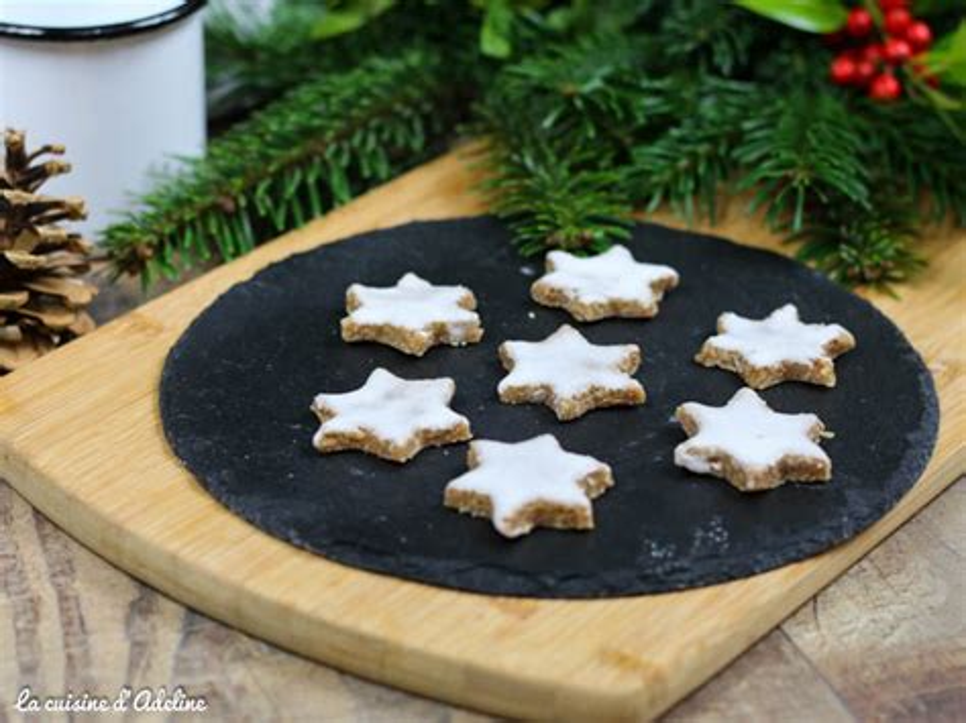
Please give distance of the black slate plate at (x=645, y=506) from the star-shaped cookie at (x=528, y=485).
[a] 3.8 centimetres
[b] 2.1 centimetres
[a]
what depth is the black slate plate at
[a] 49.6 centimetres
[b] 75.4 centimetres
[b]
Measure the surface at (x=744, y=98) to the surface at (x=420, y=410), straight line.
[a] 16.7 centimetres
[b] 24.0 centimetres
[b]
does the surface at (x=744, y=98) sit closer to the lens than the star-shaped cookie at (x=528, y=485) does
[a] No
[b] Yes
[a]
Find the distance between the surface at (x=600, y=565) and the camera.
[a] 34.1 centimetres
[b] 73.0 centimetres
[b]
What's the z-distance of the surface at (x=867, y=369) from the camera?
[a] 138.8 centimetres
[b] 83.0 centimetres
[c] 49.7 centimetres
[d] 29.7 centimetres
[b]
